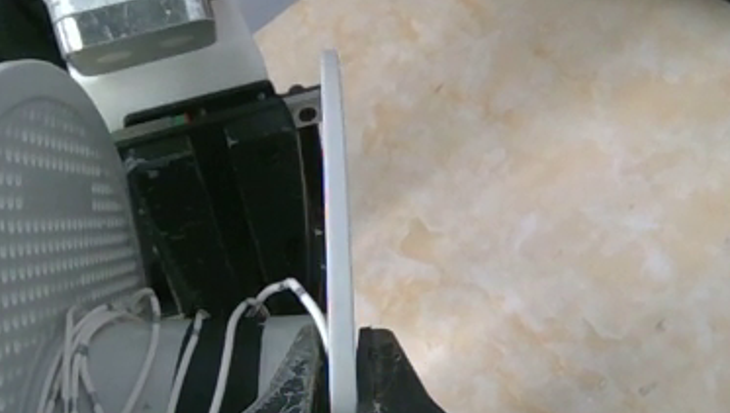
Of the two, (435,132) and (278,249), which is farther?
(435,132)

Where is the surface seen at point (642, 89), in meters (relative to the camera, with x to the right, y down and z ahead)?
(0.186, -0.078, 0.563)

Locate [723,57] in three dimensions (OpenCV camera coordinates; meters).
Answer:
(0.232, -0.096, 0.545)

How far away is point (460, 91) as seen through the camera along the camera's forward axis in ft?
2.107

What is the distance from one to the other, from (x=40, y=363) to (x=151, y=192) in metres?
0.101

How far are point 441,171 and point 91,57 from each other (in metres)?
0.393

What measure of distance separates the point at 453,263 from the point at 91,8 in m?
0.371

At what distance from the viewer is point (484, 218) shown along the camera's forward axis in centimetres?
57.1

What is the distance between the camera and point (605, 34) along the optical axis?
0.602m

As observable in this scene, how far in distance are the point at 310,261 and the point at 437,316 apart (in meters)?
0.275

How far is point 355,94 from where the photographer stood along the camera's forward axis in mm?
698

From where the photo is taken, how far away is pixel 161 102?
26.8 centimetres

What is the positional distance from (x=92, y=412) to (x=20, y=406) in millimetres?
16

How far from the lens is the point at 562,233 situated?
536 mm

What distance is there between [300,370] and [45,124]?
0.294 ft

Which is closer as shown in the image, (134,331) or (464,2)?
(134,331)

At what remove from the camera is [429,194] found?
1.984 feet

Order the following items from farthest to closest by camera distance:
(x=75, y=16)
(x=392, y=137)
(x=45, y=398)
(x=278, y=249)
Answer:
(x=392, y=137)
(x=278, y=249)
(x=75, y=16)
(x=45, y=398)

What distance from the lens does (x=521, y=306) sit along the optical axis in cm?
52.2

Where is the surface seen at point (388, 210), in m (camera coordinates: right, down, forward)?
(0.017, 0.003, 0.615)

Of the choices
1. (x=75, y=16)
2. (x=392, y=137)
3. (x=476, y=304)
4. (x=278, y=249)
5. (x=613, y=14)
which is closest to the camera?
(x=75, y=16)

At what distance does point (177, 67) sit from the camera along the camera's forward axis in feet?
0.858

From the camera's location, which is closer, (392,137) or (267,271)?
(267,271)
